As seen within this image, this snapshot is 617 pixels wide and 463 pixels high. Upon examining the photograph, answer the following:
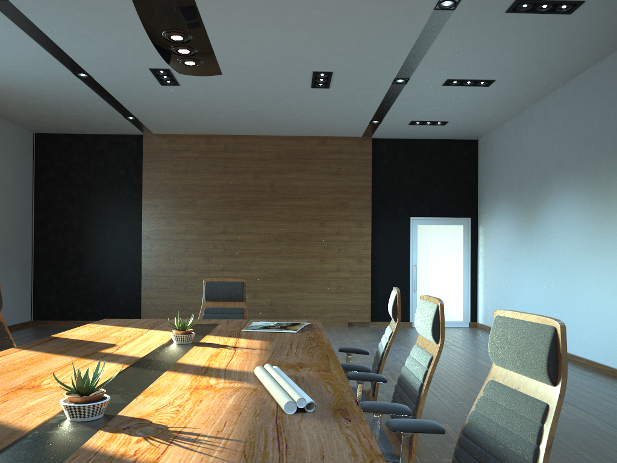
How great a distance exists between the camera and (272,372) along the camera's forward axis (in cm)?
214

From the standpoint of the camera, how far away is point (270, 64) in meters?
6.59

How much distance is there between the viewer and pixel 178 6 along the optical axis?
268 centimetres

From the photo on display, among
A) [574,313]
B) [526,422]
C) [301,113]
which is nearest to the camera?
[526,422]

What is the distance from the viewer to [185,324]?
3266mm

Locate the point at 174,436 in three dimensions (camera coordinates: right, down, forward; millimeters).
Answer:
(-376, 507, 1498)

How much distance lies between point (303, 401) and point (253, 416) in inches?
6.7

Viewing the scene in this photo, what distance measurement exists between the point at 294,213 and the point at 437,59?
460 cm

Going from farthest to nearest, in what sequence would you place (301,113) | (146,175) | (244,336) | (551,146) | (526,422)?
(146,175) → (301,113) → (551,146) → (244,336) → (526,422)

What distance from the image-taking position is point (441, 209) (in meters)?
10.6

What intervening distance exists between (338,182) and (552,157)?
4038mm

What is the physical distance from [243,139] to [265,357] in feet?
26.8

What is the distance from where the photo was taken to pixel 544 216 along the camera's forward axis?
25.6 feet

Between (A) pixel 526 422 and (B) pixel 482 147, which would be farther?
(B) pixel 482 147

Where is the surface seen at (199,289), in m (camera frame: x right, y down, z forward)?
(-2.11, 0.64, 10.28)

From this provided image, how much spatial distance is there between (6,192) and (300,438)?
9.62m

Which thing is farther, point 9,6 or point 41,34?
point 41,34

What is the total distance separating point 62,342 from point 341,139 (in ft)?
26.4

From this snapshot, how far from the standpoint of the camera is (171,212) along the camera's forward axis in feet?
33.7

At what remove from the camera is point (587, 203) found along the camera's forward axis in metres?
6.65

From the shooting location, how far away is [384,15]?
526 centimetres

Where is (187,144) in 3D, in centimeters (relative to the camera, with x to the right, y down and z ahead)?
(-233, -214, 1030)

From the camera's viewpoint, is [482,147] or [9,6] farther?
[482,147]
